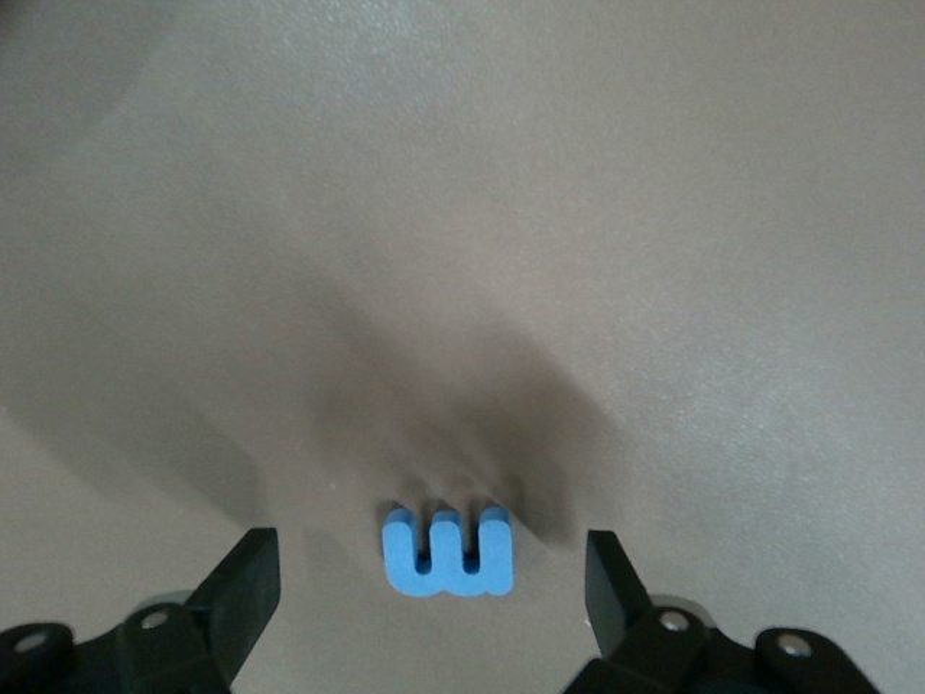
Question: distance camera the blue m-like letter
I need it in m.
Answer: 0.16 m

